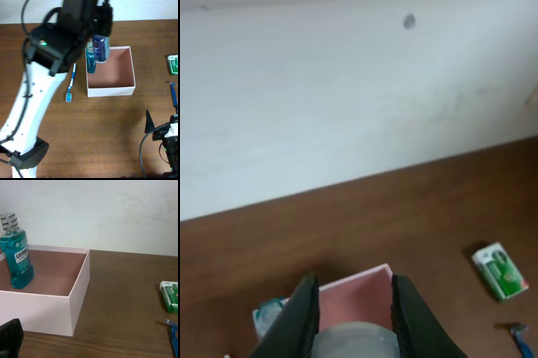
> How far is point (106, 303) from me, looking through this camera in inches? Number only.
14.4
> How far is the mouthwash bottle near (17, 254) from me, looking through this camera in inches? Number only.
14.3
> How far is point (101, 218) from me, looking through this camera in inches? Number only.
22.6
